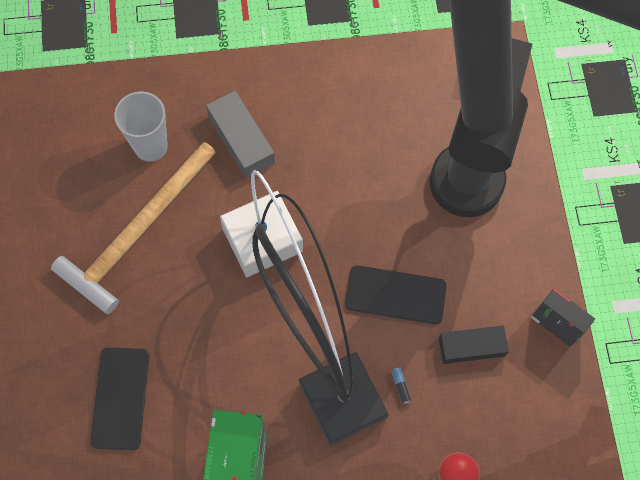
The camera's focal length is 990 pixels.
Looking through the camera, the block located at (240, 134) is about 1.52 metres away.
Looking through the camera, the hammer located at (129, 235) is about 1.48 metres away.
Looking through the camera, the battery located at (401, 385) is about 1.42 metres away.
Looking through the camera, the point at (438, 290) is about 1.47 metres away.
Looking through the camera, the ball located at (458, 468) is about 1.34 metres away.
